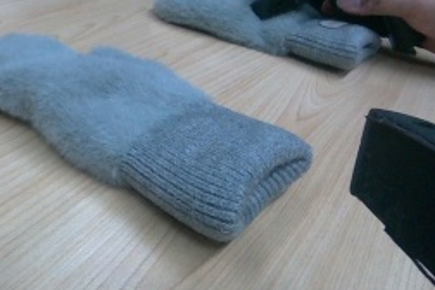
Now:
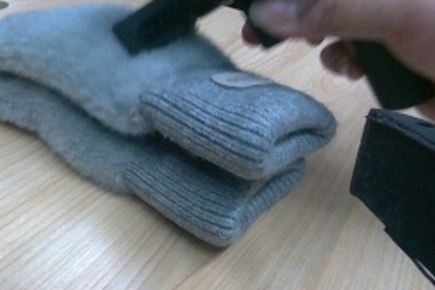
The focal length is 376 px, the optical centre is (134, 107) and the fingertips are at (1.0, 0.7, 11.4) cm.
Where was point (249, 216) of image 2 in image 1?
[252, 209]
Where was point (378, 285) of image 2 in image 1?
[388, 285]
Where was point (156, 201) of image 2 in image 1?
[153, 194]
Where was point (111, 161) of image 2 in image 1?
[106, 153]
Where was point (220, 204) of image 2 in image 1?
[220, 197]
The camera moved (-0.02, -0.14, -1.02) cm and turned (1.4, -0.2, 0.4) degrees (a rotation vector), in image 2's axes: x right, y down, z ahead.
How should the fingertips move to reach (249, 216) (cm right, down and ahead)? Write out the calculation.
In image 1: (252, 209)
Lens distortion: small
With the camera's turn undone = (252, 209) rotated by (-1.4, 0.2, -0.4) degrees = (255, 218)
Shift in x = 255 − 249 = 6 px, too small to triangulate
Depth ≈ 17.7 cm
Right of the camera = (x − centre x) × depth / focal length = (249 − 134) × 17.7 / 376 = 5.4 cm
Down from the camera = (y − centre y) × depth / focal length = (216 − 107) × 17.7 / 376 = 5.1 cm
From the fingertips = (right, down, depth) − fingertips = (5.4, 5.1, 17.7) − (1.0, 0.7, 11.4) = (4.4, 4.4, 6.3) cm
Between the fingers? no
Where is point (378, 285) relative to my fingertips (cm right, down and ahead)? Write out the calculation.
In image 1: (388, 285)
Lens distortion: small
With the camera's turn undone = (388, 285) rotated by (-1.4, 0.2, -0.4) degrees = (394, 295)
Shift in x = 394 − 378 = 16 px
Pixels from centre = 394 − 134 = 260 px
Depth = (focal length × move right − pixels from centre × move ahead) / shift = (376 × (-0.02) − 260 × (-1.02)) / 16 = (-7.52 − (-265.2)) / 16 = 257.68 / 16 = 16.1 cm
Right of the camera ≈ 10.6 cm
Down from the camera ≈ 7.7 cm
From the fingertips = (right, down, depth) − fingertips = (10.6, 7.7, 16.1) − (1.0, 0.7, 11.4) = (9.6, 7.0, 4.7) cm
Between the fingers? no
